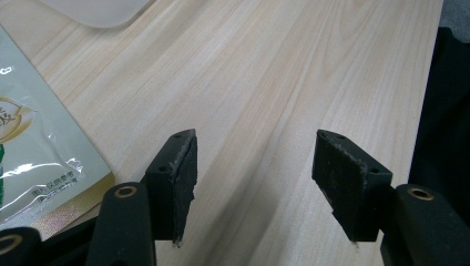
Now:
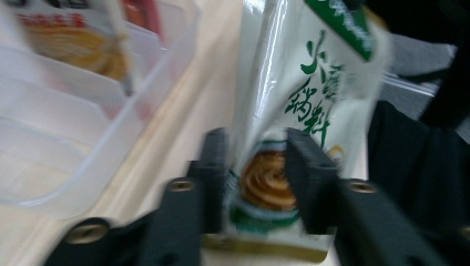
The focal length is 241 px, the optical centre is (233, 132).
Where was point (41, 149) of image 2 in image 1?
out of view
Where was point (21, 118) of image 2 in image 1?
out of view
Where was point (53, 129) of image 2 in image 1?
out of view
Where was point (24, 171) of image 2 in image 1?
out of view
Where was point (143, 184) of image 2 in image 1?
[180, 22]
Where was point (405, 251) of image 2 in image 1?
on the gripper
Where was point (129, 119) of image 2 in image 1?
out of view
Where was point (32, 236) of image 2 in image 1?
[57, 42]
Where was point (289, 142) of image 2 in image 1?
on the gripper
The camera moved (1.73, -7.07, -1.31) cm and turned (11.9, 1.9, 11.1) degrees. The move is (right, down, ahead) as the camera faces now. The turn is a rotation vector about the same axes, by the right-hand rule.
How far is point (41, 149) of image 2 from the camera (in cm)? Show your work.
Match in image 1: out of view, so can't triangulate
Estimated depth ≈ 19.0 cm
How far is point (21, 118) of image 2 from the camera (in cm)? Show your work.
Match in image 1: out of view, so can't triangulate
Estimated depth ≈ 20.0 cm
